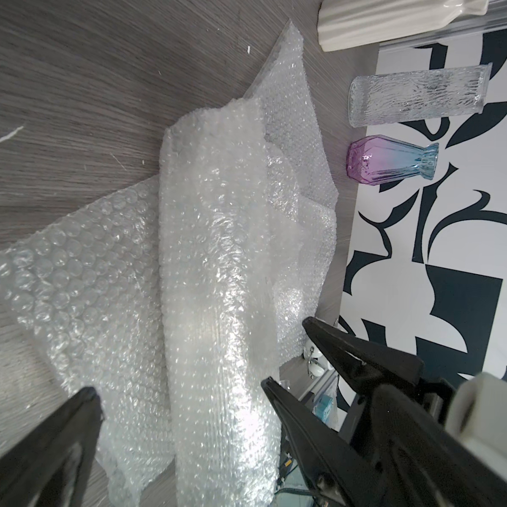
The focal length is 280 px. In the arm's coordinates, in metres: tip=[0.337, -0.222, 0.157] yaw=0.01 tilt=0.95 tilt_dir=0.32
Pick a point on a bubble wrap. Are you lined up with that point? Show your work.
Bubble wrap: pixel (213, 208)
Where the gripper would land, going straight down: (64, 306)
Gap right in the picture ≈ 0.077 m
Gap up in the picture ≈ 0.051 m
Picture right, in the arm's axes = (cos(yaw), sin(yaw)) = (cos(0.01), sin(0.01)) = (1.000, 0.010)
Picture up, in the arm's axes = (-sin(yaw), cos(yaw)) = (-0.010, 1.000)
Move = gap right · picture right + gap up · picture up = 0.077 · (1.000, 0.010) + 0.051 · (-0.010, 1.000) = (0.076, 0.052) m
Goal = tip + move = (0.337, -0.222) + (0.076, 0.052) = (0.413, -0.170) m
Distance to move = √(0.076² + 0.052²) = 0.092 m
Lined up (within 0.02 m)? 0.092 ≥ 0.02, so no
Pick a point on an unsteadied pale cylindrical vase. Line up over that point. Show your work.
Unsteadied pale cylindrical vase: pixel (355, 23)
Where the gripper would land, going straight down: (64, 306)
Gap right in the picture ≈ 0.352 m
Gap up in the picture ≈ 0.246 m
Picture right, in the arm's axes = (cos(yaw), sin(yaw)) = (cos(0.01), sin(0.01)) = (1.000, 0.010)
Picture up, in the arm's axes = (-sin(yaw), cos(yaw)) = (-0.010, 1.000)
Move = gap right · picture right + gap up · picture up = 0.352 · (1.000, 0.010) + 0.246 · (-0.010, 1.000) = (0.350, 0.250) m
Goal = tip + move = (0.337, -0.222) + (0.350, 0.250) = (0.687, 0.028) m
Distance to move = √(0.350² + 0.250²) = 0.430 m
Lined up before moving (within 0.02 m)? 0.430 ≥ 0.02, so no
